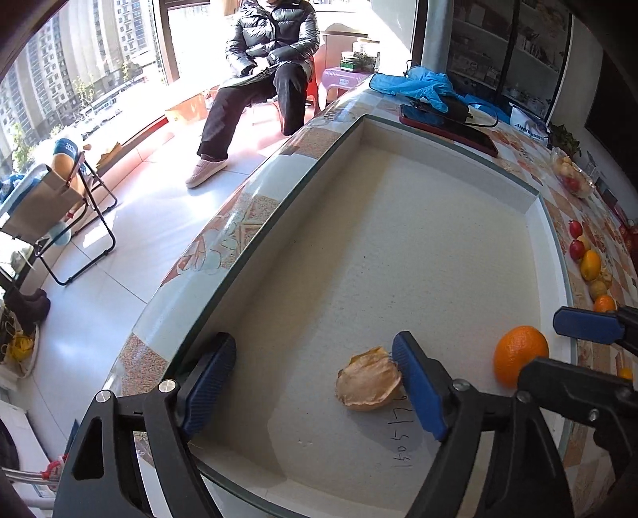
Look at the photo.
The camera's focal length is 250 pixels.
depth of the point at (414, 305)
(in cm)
13.3 cm
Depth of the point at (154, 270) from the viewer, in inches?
31.6 in
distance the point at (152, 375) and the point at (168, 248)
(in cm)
90.6 cm
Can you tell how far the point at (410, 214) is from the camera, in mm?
175 mm
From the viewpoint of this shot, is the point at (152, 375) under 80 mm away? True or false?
false
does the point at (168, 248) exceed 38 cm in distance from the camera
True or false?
true
